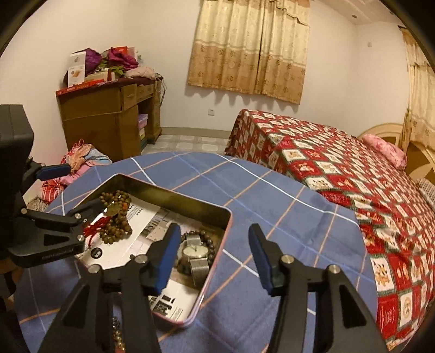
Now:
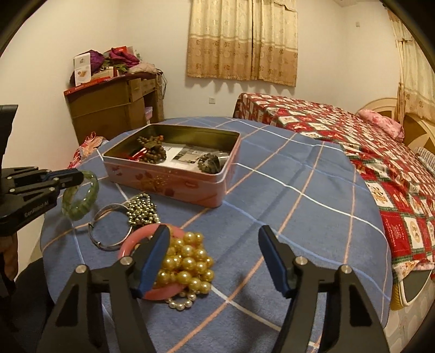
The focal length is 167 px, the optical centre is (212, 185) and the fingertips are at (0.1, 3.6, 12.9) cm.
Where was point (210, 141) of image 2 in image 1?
[193, 206]
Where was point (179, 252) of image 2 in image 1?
out of view
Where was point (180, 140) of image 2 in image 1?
[154, 198]
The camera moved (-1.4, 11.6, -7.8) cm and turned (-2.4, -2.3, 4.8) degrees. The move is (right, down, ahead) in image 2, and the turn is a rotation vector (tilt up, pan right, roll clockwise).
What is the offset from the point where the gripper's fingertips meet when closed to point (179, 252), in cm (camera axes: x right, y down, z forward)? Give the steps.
Match in image 1: out of view, so can't triangulate
Estimated depth ~ 12.3 cm
Right of the camera ~ -2.6 cm
Down from the camera ~ 5.3 cm
Offset = (right, down, depth) - fingertips = (-2.6, 5.3, 12.3) - (0.1, 3.6, 12.9) = (-2.7, 1.7, -0.6) cm
Between the fingers? maybe
